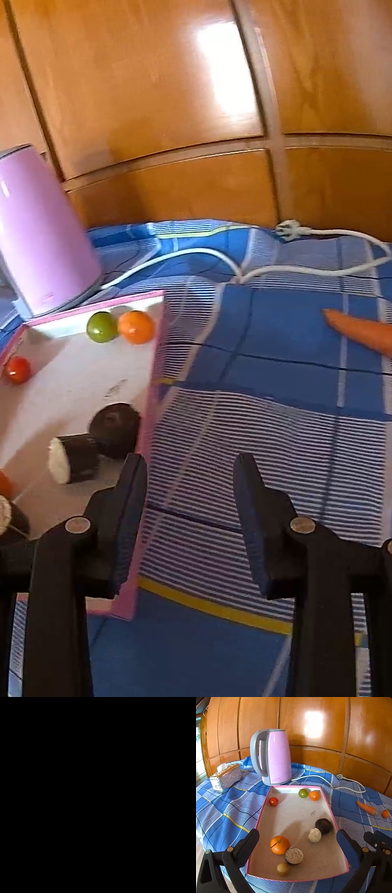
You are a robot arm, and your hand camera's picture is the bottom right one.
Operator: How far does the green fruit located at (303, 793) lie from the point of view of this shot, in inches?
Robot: 12.6 inches
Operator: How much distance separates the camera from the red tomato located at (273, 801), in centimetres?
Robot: 28.5 centimetres
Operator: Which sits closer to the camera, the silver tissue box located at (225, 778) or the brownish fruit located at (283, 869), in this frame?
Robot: the brownish fruit
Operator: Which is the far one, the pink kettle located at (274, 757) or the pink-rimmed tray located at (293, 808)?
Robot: the pink kettle
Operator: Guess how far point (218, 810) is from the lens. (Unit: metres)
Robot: 0.274 metres
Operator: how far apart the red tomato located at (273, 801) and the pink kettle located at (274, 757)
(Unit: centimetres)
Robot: 17.2 centimetres
